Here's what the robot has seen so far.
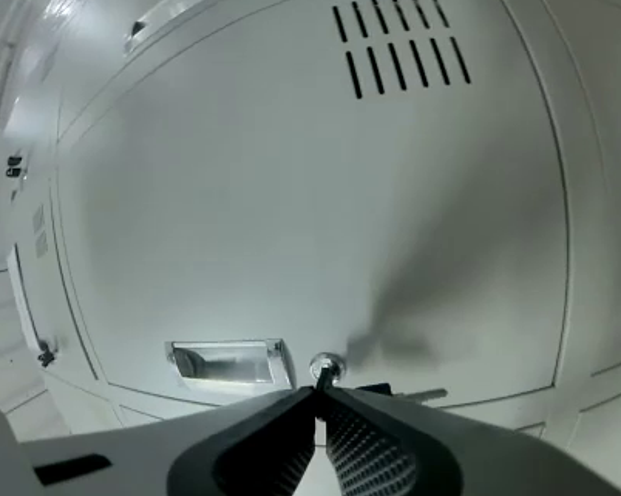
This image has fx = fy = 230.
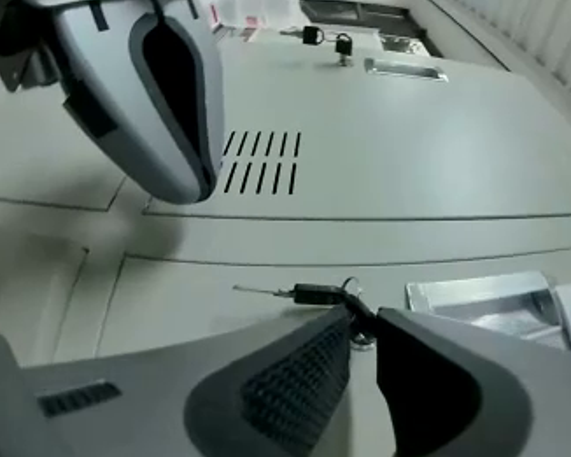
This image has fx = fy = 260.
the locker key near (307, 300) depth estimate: 13.8 cm
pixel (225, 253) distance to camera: 16.4 cm
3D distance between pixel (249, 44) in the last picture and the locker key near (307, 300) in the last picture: 35.9 cm
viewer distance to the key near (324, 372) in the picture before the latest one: 12.0 cm
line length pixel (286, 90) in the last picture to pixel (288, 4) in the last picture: 139.6 cm
